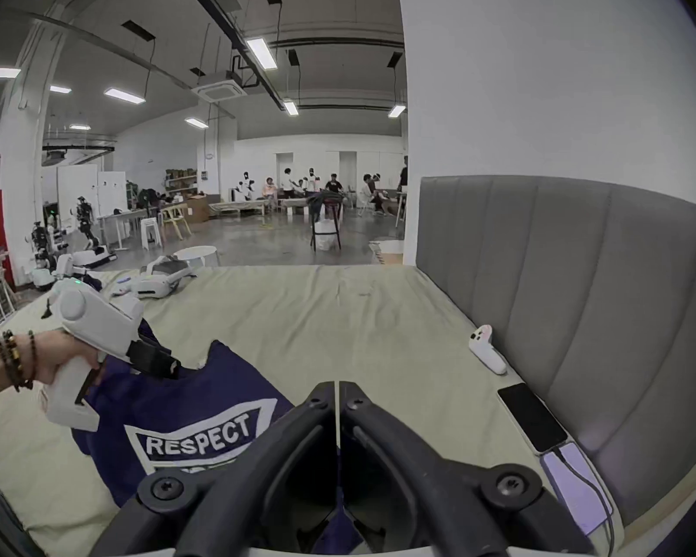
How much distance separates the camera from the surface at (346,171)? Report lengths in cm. 657 cm.
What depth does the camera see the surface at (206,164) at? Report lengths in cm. 627 cm.
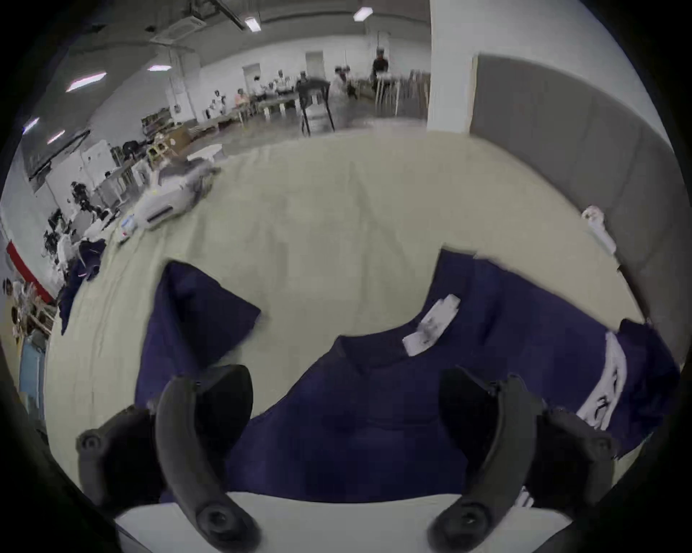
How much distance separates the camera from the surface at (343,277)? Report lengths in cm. 18 cm.
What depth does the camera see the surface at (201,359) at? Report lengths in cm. 13 cm.
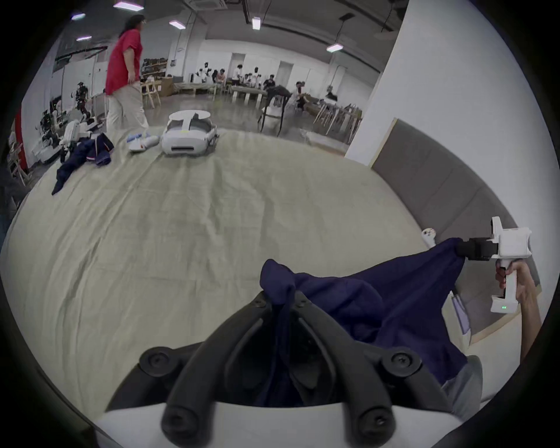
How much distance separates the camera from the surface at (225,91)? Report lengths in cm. 494 cm.
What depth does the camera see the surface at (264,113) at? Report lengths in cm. 241 cm.
